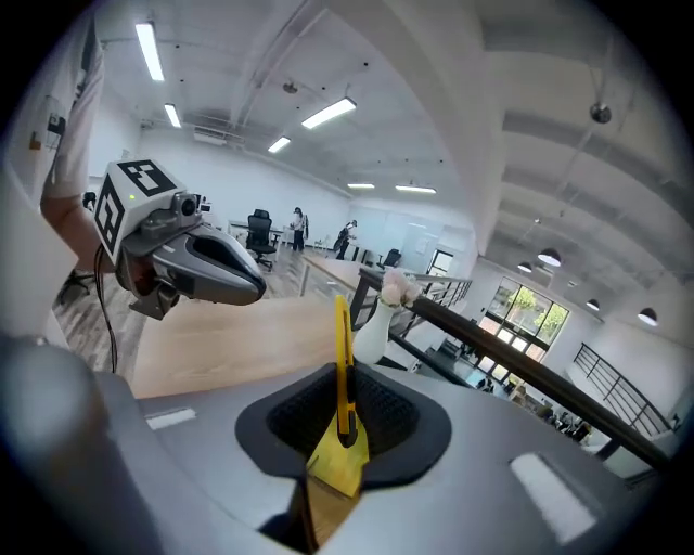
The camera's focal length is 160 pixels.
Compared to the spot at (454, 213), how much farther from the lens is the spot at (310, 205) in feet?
4.5 feet
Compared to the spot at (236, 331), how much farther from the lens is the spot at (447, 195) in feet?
12.7 feet
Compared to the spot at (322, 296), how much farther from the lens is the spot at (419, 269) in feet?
6.9 feet
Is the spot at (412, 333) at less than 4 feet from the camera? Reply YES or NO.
NO
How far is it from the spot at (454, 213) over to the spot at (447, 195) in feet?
2.0 feet
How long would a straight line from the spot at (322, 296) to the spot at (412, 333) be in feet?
5.3 feet
